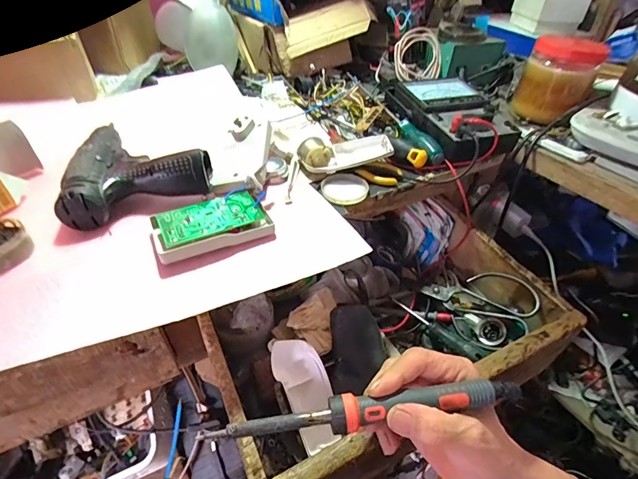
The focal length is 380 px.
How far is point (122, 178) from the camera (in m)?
0.422
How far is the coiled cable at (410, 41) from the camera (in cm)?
66.5
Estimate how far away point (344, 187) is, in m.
0.457
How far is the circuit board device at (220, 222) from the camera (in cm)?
38.7
